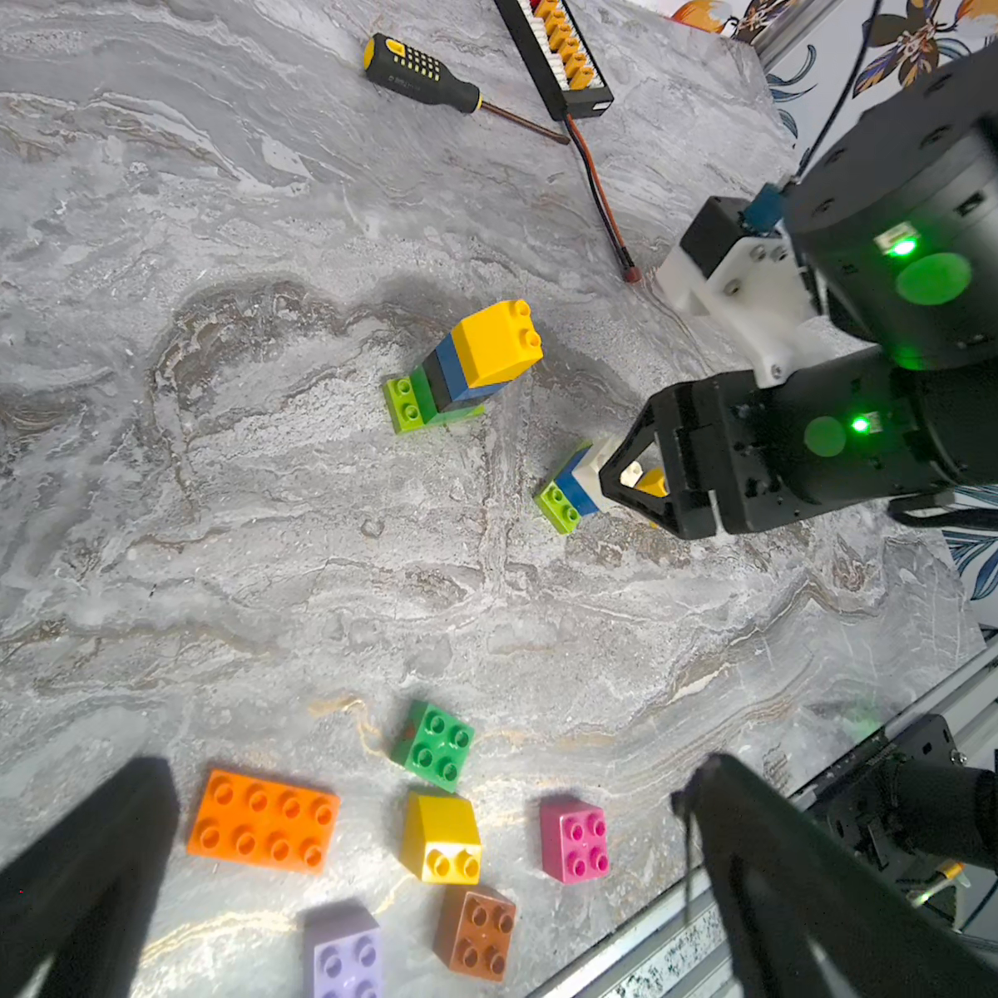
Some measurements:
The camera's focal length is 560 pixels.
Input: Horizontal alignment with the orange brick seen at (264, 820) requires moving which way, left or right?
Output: left
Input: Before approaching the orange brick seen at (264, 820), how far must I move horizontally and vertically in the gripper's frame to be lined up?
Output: 7.9 cm to the left, 16.2 cm down
